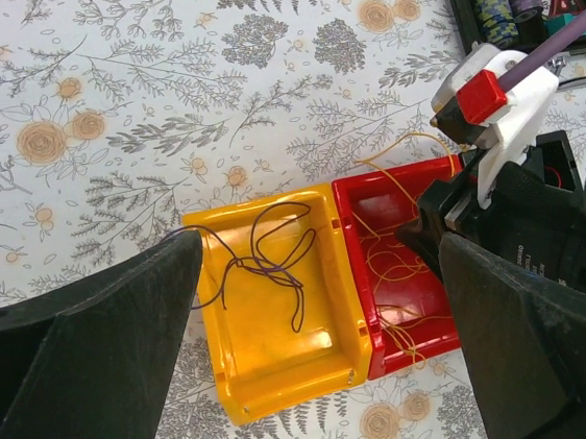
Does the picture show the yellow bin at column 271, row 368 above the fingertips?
no
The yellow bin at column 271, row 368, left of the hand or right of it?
left
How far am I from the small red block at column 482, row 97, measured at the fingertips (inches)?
roughly 4 in
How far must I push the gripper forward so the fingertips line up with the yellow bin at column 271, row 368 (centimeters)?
roughly 3 cm
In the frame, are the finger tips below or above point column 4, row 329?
above
